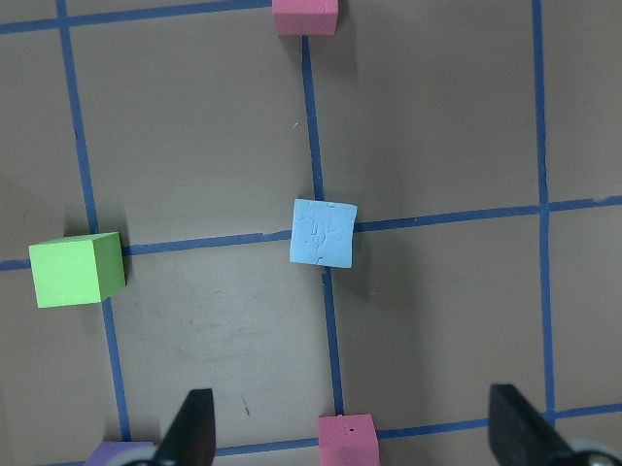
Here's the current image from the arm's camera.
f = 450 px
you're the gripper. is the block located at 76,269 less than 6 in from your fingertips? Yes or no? No
